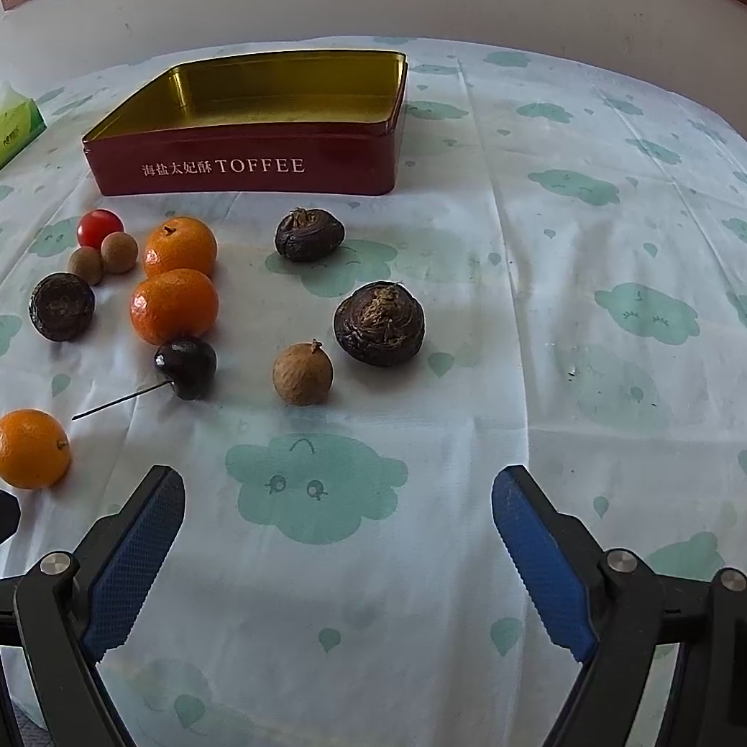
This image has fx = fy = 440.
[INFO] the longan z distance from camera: 17.2 cm
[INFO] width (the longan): 2.5 cm
